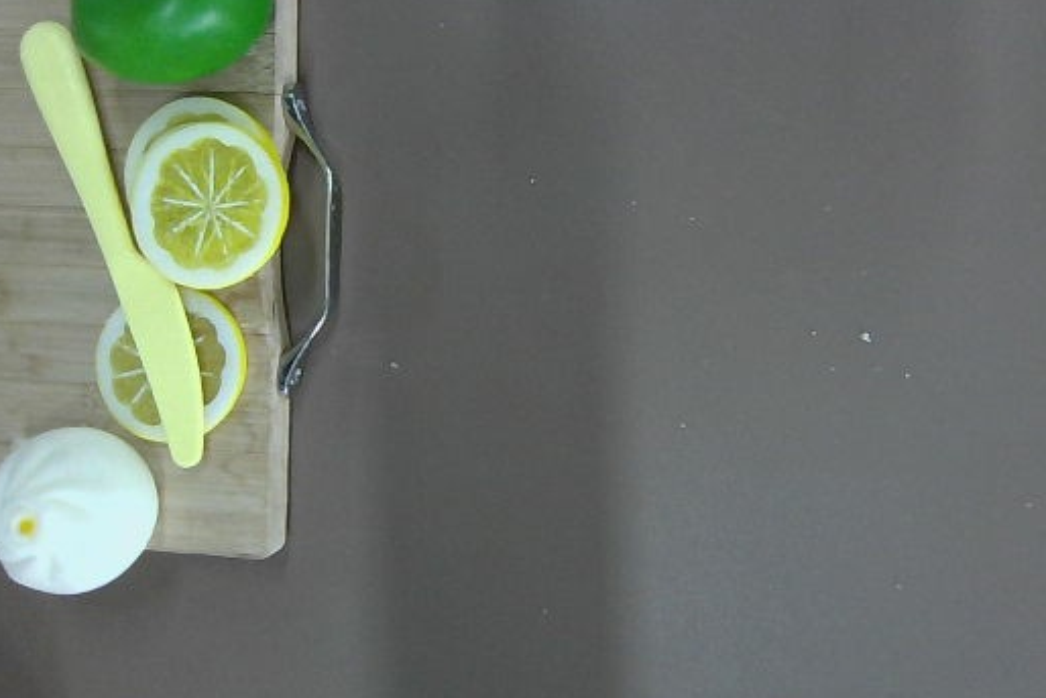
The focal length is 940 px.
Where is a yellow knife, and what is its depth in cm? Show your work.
Pixel: (51, 62)
Edge pixels: (40, 23), (203, 448)
Apparent size = √((203 − 40)² + (448 − 23)²) = 455 px
True size ≈ 16.9 cm
Depth = focal length × true size / apparent size = 940 × 16.9 / 455 = 34.9 cm
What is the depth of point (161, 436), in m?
0.350
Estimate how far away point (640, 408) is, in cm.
35.3
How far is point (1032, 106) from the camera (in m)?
0.335
